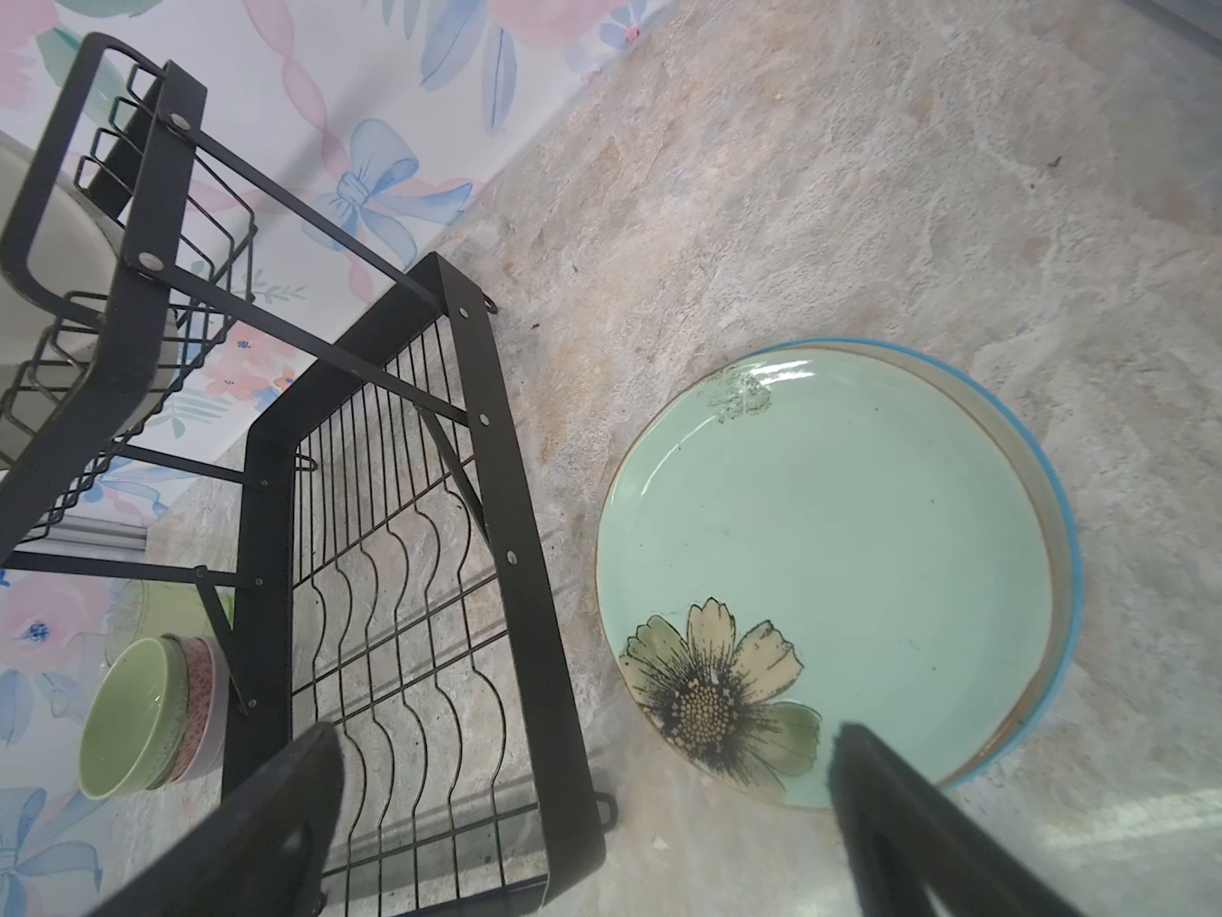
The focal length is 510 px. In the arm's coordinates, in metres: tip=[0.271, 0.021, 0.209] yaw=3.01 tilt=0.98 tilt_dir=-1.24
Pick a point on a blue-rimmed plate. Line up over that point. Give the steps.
Blue-rimmed plate: pixel (1067, 557)
Going straight down, the gripper lands at: (800, 702)
Offset right in the image ≈ 0.106 m
Offset up in the image ≈ 0.049 m
Image right, in the arm's axes = (cos(yaw), sin(yaw)) = (cos(3.01), sin(3.01)) = (-0.991, 0.131)
Image up, in the arm's axes = (-sin(yaw), cos(yaw)) = (-0.131, -0.991)
Move = offset right × image right + offset up × image up = 0.106 × (-0.991, 0.131) + 0.049 × (-0.131, -0.991) = (-0.111, -0.035) m
New position = tip + move = (0.271, 0.021) + (-0.111, -0.035) = (0.160, -0.014) m
Length of the move = √((-0.111)² + (-0.035)²) = 0.116 m
Already lined up (within 0.02 m)? 0.116 ≥ 0.02, so no
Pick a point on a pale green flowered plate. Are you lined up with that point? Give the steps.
Pale green flowered plate: pixel (829, 557)
Going straight down, the gripper lands at: (800, 702)
Offset right in the image ≈ 0.022 m
Offset up in the image ≈ 0.061 m
Image right, in the arm's axes = (cos(yaw), sin(yaw)) = (cos(3.01), sin(3.01)) = (-0.991, 0.131)
Image up, in the arm's axes = (-sin(yaw), cos(yaw)) = (-0.131, -0.991)
Move = offset right × image right + offset up × image up = 0.022 × (-0.991, 0.131) + 0.061 × (-0.131, -0.991) = (-0.030, -0.058) m
New position = tip + move = (0.271, 0.021) + (-0.030, -0.058) = (0.241, -0.037) m
Length of the move = √((-0.030)² + (-0.058)²) = 0.065 m
Lined up (within 0.02 m)? 0.065 ≥ 0.02, so no
